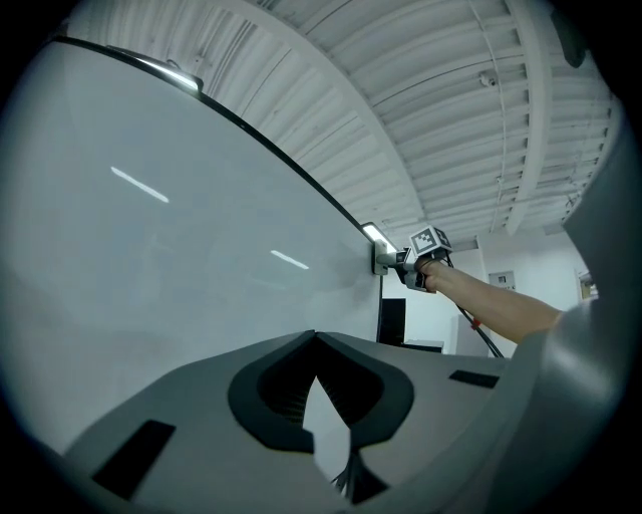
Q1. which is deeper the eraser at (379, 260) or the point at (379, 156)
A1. point at (379, 156)

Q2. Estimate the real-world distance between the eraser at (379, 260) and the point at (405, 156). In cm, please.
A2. 147.2

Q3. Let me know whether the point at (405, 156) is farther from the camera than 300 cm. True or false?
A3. False

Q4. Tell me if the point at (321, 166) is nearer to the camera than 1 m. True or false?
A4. False

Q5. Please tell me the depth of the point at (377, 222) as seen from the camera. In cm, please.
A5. 243.4

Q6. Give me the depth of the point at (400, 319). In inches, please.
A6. 66.1

